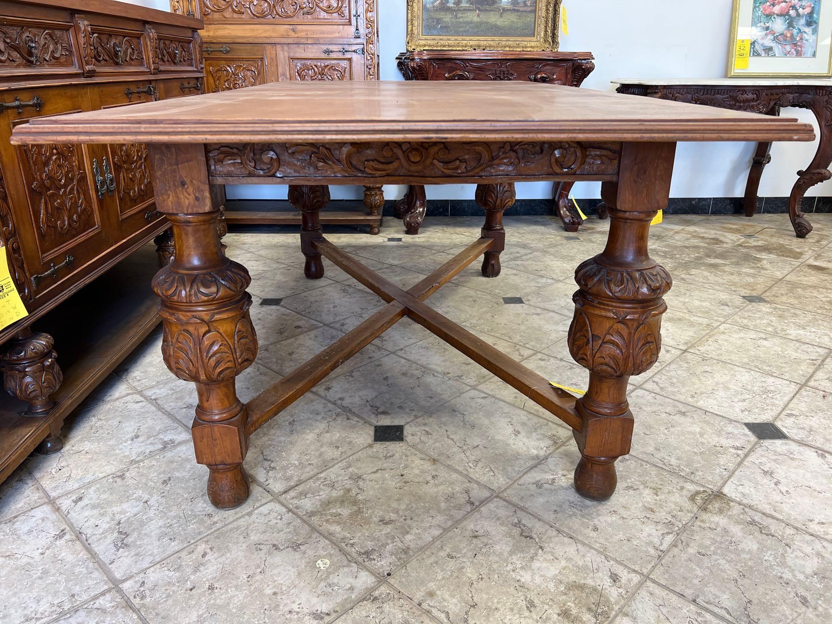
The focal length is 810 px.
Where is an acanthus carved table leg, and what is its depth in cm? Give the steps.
Position in the image: (618, 326)
Opposite edges: (590, 498), (643, 149)
Size in pixels = √((643 − 590)² + (498 − 149)²) = 353 px
Actual size ≈ 69.2 cm
Depth = focal length × actual size ÷ size in pixels = 810 × 69.2 ÷ 353 = 158.8 cm
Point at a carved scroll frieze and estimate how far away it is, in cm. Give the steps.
Position in the image: (414, 159)
Opposite edges: (211, 162), (617, 159)
Size in pixels = √((617 − 211)² + (162 − 159)²) = 406 px
Actual size ≈ 74.3 cm
Depth = focal length × actual size ÷ size in pixels = 810 × 74.3 ÷ 406 = 148.2 cm
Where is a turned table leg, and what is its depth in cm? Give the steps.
Position in the image: (204, 317)
Opposite edges: (179, 144), (234, 506)
Size in pixels = √((234 − 179)² + (506 − 144)²) = 366 px
Actual size ≈ 70.5 cm
Depth = focal length × actual size ÷ size in pixels = 810 × 70.5 ÷ 366 = 156.0 cm
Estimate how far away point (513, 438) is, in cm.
195.8
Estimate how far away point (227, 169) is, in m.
1.47
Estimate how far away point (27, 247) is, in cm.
184.4
